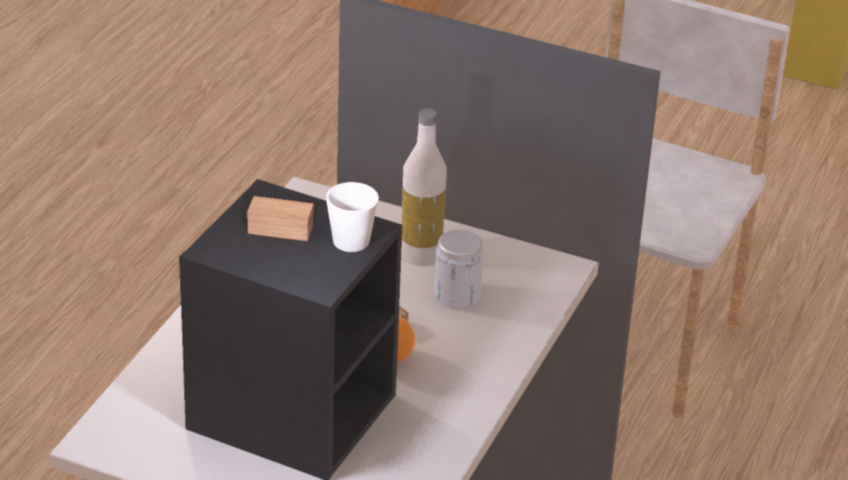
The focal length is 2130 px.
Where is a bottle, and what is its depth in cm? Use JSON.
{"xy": [423, 196], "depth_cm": 373.0}
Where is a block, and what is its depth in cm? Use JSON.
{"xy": [280, 218], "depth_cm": 326.2}
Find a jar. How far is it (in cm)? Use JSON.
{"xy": [458, 269], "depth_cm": 366.6}
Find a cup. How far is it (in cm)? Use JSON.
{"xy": [351, 215], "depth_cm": 320.7}
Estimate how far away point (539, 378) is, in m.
4.352
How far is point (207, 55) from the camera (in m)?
6.198
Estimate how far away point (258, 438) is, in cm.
336.9
